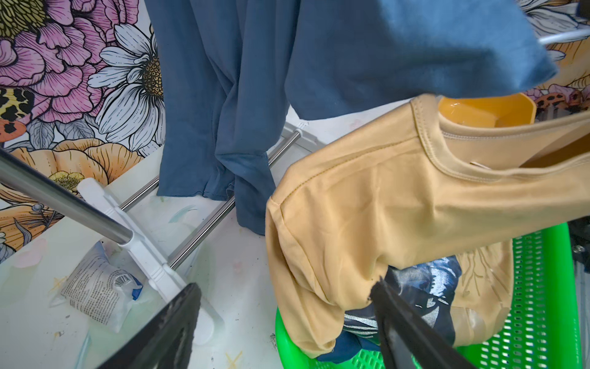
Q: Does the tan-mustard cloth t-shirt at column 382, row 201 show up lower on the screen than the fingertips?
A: No.
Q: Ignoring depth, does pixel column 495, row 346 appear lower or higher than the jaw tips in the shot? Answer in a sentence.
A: In the shot, pixel column 495, row 346 appears lower than the jaw tips.
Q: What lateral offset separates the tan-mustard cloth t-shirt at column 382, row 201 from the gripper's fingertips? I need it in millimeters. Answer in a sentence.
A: To be in line with the tan-mustard cloth t-shirt at column 382, row 201, the fingertips should slide 74 millimeters to the right.
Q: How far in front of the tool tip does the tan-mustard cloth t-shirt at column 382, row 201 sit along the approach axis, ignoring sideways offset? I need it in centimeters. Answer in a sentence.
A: The approach-axis offset between the TCP and the tan-mustard cloth t-shirt at column 382, row 201 is 7.5 centimeters.
